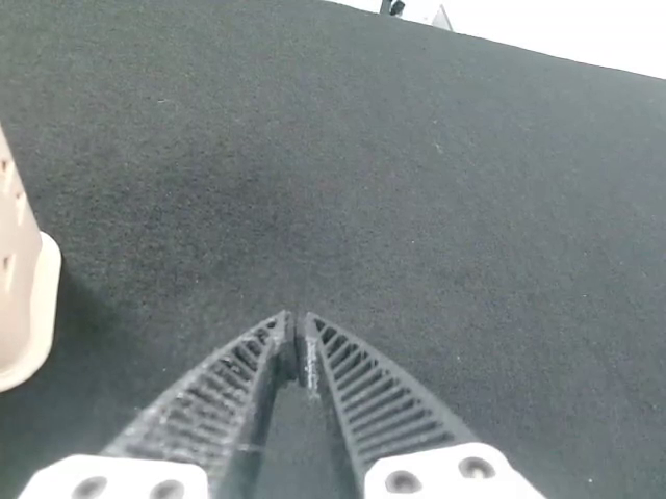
- In this picture, how far from the camera is the spot at pixel (401,217), in millimetres?
- About 242 mm
- What depth does the camera see the spot at pixel (87,58) at, in millimetres?
- About 265 mm
- Give the depth of the spot at pixel (431,205) relative to the camera. Report lengths in millimetres.
- About 251 mm
- What depth does the camera see the spot at pixel (81,362) at, in millimetres?
- About 174 mm
- Estimate the true distance between the spot at pixel (81,362) and the spot at pixel (343,107). Report lengths in millimetres.
- About 193 mm
- How far is the spot at pixel (210,185) from me, looking through this camera, in millimetres?
- About 231 mm
- I'm trying to figure out how much farther back the spot at pixel (343,107) is than the spot at pixel (143,360). Any idea, in millimetres?
- About 104 mm
- how far apart the spot at pixel (431,205) and the spot at pixel (401,217)
Report lengths in millimetres.
- About 21 mm
